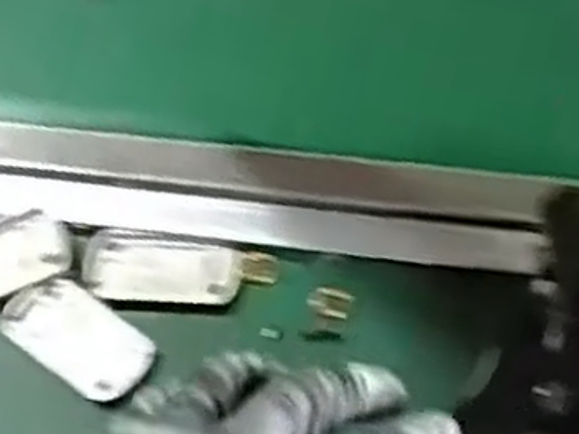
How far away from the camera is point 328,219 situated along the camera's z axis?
0.41 metres

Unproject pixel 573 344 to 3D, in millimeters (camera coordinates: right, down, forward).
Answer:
(92, 41, 354)

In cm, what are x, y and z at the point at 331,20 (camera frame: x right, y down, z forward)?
(2.2, -10.1, 58.2)

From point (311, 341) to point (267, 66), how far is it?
0.720 feet

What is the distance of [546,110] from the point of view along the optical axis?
558 millimetres

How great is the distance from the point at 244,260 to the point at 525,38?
0.23 meters

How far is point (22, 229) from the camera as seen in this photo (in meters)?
0.42

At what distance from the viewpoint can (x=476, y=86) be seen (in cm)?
57.0

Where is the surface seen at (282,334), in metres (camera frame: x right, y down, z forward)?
(-0.003, 0.042, 0.398)

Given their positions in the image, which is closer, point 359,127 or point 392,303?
point 392,303

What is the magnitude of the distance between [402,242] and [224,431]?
0.388ft

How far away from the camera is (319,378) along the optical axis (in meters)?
0.33

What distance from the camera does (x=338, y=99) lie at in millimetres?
584

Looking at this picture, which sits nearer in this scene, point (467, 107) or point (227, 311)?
point (227, 311)

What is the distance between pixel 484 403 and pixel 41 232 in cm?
17.4

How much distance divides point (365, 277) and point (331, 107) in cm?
19.6

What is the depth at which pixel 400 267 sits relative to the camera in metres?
0.40

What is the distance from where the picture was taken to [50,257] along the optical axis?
41.6 centimetres

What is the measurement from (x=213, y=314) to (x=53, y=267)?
6.2 cm

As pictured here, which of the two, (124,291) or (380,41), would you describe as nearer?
(124,291)

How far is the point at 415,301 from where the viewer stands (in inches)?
15.64
